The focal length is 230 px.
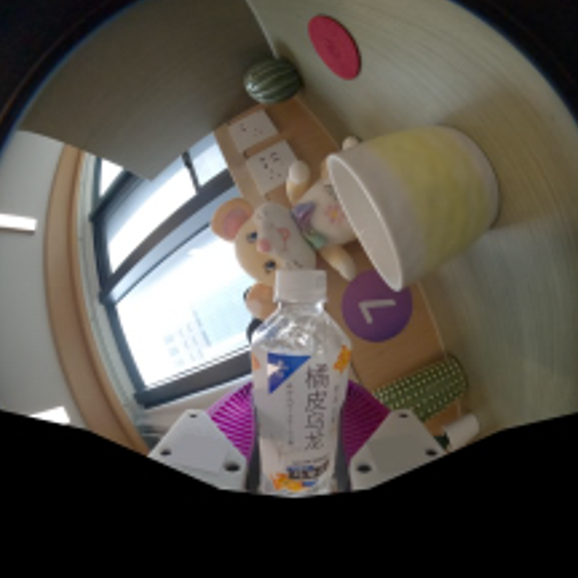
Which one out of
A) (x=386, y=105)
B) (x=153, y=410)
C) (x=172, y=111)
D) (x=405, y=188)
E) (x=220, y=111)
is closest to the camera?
(x=405, y=188)

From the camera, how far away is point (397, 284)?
0.13 metres

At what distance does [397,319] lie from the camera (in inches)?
13.76

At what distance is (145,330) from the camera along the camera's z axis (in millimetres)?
1298

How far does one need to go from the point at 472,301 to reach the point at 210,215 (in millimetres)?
1168

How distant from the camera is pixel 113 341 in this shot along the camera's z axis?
1.27 m

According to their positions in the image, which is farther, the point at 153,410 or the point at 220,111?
the point at 153,410

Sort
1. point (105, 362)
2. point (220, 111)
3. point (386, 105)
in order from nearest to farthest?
1. point (386, 105)
2. point (220, 111)
3. point (105, 362)

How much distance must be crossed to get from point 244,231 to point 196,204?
890 mm

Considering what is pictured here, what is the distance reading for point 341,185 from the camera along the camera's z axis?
157 millimetres

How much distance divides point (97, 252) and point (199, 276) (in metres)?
1.06

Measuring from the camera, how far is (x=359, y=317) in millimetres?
364

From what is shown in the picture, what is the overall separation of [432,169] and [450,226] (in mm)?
29

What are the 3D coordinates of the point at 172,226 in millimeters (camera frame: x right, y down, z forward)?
(-607, -324, 1080)

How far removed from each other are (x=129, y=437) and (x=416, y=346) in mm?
1547

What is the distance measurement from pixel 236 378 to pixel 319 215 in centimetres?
89.7

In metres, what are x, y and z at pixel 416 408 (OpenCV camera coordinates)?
(0.180, 0.171, 0.266)

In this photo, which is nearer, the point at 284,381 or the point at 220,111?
the point at 284,381

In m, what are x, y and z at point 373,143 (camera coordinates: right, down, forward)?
(0.044, -0.077, 0.100)

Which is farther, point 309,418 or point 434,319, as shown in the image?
point 434,319

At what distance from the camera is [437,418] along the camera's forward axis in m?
0.33

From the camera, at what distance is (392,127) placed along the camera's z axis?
159mm

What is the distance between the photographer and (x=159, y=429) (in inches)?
38.69
